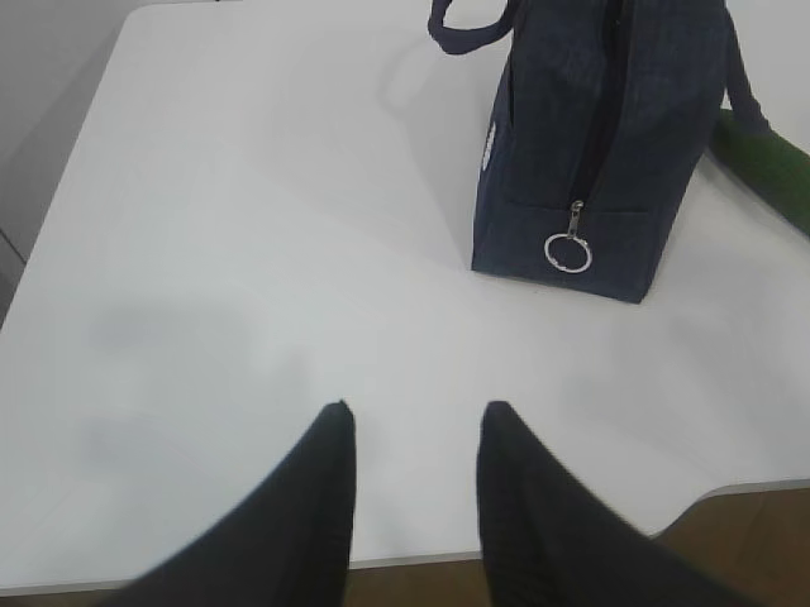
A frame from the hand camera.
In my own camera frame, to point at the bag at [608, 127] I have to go up.
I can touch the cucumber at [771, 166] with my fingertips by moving 19.3 centimetres right, 1.4 centimetres up and 24.0 centimetres forward.
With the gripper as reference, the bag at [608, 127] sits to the right.
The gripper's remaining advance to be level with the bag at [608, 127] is 14.5 centimetres.
